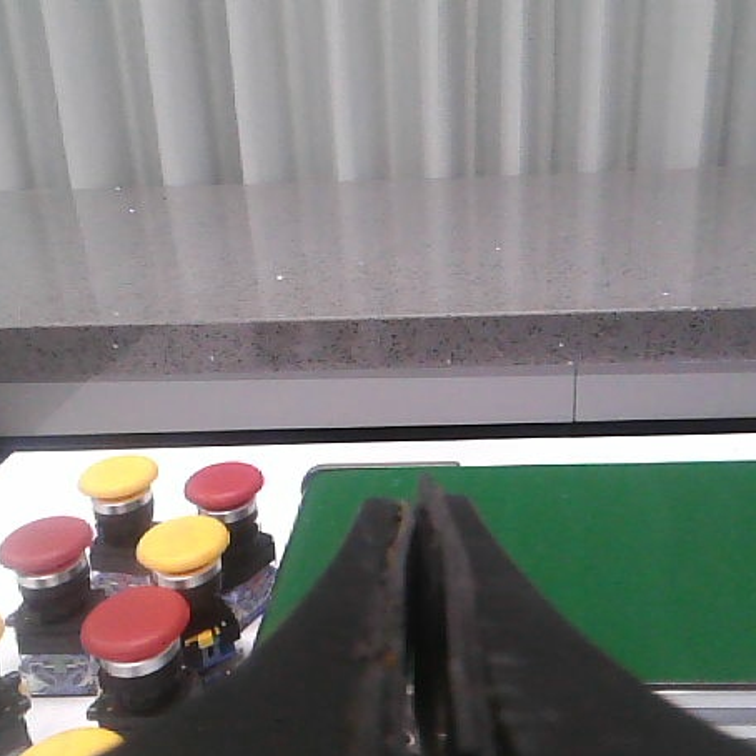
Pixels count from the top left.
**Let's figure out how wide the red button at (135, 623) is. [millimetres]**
37 mm wide.

